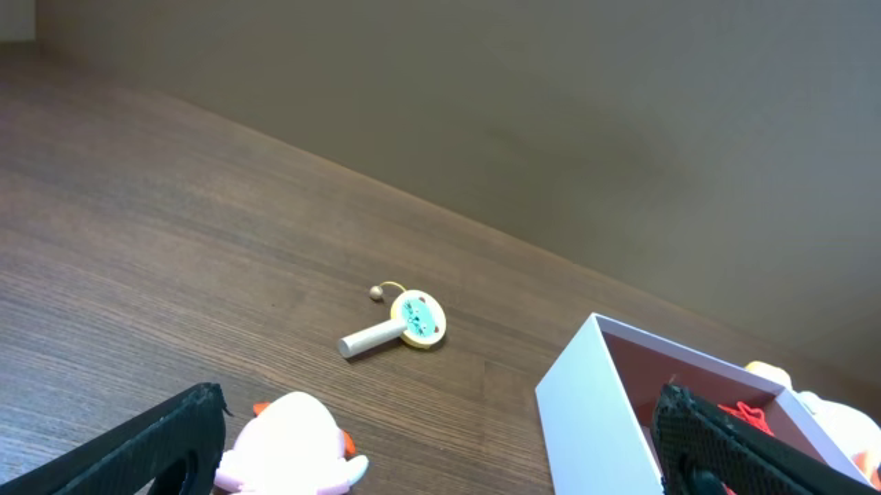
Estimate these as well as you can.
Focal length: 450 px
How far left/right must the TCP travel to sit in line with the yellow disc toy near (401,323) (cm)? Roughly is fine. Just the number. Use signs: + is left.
3

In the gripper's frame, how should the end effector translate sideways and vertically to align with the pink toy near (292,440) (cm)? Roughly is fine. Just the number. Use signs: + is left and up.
[7, -10]

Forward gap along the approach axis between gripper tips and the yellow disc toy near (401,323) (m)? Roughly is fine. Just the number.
0.22

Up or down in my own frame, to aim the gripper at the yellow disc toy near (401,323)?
down

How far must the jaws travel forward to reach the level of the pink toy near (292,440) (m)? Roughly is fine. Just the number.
0.08

